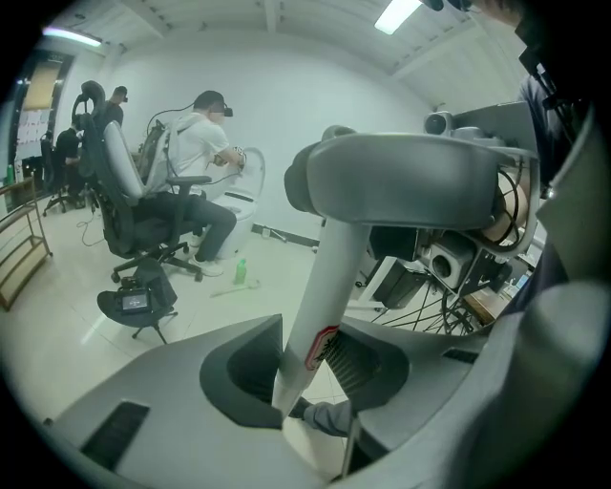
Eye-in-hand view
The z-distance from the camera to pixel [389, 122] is 1411 millimeters.
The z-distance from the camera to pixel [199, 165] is 709 millimeters.
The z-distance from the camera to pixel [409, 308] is 1403 millimeters.
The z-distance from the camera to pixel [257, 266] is 1307 millimeters.
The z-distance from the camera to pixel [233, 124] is 1306 millimeters.
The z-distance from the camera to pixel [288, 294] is 1129 millimeters.
